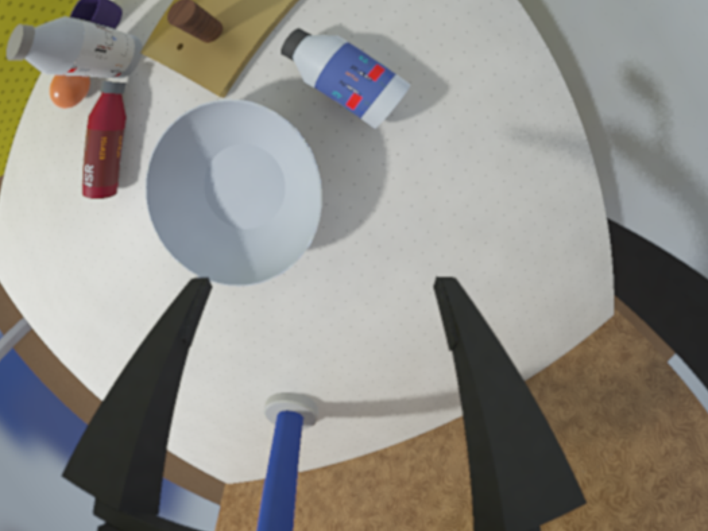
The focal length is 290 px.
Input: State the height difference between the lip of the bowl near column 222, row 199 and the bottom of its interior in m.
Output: 0.054
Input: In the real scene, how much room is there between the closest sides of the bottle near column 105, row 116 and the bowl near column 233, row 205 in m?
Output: 0.075
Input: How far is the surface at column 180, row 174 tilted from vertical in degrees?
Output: 46
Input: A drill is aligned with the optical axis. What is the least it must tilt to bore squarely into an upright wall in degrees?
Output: 64
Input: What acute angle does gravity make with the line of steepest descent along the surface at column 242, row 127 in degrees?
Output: 50
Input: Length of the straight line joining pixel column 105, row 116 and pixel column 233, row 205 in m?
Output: 0.181
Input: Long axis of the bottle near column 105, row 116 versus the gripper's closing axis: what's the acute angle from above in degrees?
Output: 70
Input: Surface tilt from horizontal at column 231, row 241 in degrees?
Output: 38
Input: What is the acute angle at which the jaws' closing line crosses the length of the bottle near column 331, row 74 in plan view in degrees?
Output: 36
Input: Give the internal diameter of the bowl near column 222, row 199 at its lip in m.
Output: 0.168
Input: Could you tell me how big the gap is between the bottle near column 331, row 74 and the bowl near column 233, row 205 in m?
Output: 0.039
